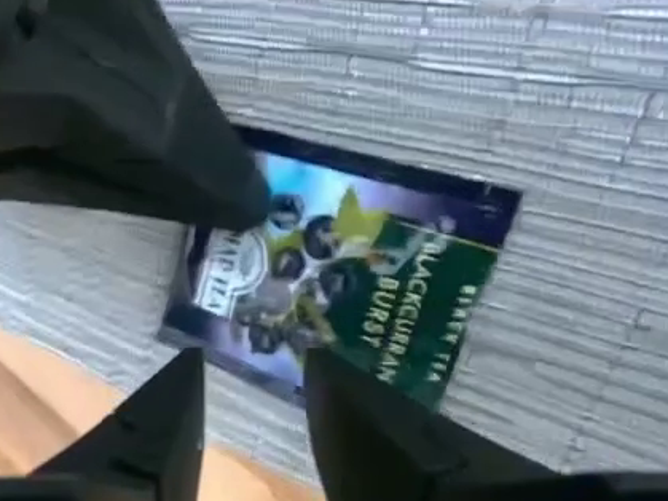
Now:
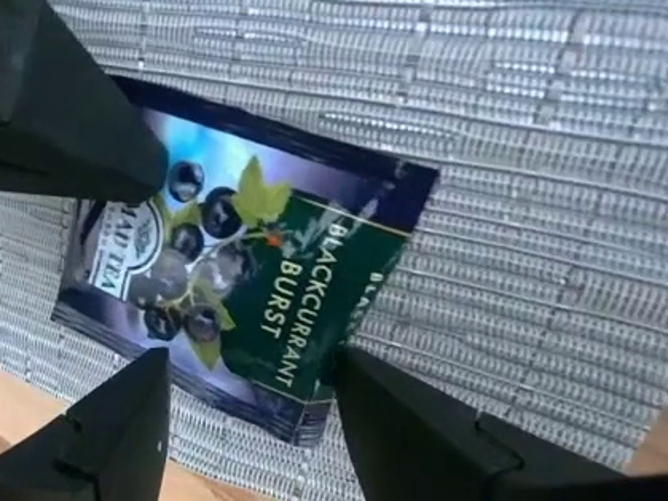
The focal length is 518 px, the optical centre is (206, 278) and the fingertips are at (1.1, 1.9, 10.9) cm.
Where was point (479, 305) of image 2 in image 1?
[549, 339]
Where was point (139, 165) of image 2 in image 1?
[248, 197]
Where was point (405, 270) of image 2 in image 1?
[484, 303]
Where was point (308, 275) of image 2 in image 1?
[404, 288]
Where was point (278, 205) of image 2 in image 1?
[374, 228]
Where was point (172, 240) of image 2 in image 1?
[276, 263]
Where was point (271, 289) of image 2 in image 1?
[370, 303]
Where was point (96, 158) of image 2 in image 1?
[218, 191]
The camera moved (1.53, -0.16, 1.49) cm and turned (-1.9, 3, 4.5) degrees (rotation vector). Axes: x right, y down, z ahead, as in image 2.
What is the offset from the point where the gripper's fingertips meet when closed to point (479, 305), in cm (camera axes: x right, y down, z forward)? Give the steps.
Same point in image 1: (549, 339)
Lens distortion: small
Corrected for the turn = (549, 339) rotated by (1.9, -3, -4.5) degrees = (513, 295)
Disparity in x = 513 - 479 = 34 px
Pixels from centre = 513 - 206 = 307 px
Depth = (focal length × move right - pixels from centre × move ahead) / disparity = (518 × 1.53 - 307 × 1.49) / 34 = (792.54 - 457.43) / 34 = 335.11 / 34 = 9.9 cm
Right of the camera = (x - centre x) × depth / focal length = (479 - 206) × 9.9 / 518 = 5.2 cm
Down from the camera = (y - centre y) × depth / focal length = (305 - 278) × 9.9 / 518 = 0.5 cm
Offset = (right, down, depth) - fingertips = (5.2, 0.5, 9.9) - (1.1, 1.9, 10.9) = (4.1, -1.4, -1.0) cm
Between the fingers? maybe
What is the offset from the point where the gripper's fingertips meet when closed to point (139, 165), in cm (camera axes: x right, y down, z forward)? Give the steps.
Same point in image 1: (248, 197)
Lens distortion: small
Corrected for the turn = (248, 197) rotated by (1.9, -3, -4.5) degrees = (214, 178)
Disparity in x = 214 - 139 = 75 px
Pixels from centre = 214 - 206 = 8 px
Depth = (focal length × move right - pixels from centre × move ahead) / disparity = (518 × 1.53 - 8 × 1.49) / 75 = (792.54 - 11.92) / 75 = 780.62 / 75 = 10.4 cm
Right of the camera = (x - centre x) × depth / focal length = (139 - 206) × 10.4 / 518 = -1.3 cm
Down from the camera = (y - centre y) × depth / focal length = (165 - 278) × 10.4 / 518 = -2.3 cm
Offset = (right, down, depth) - fingertips = (-1.3, -2.3, 10.4) - (1.1, 1.9, 10.9) = (-2.4, -4.2, -0.5) cm
Between the fingers? no
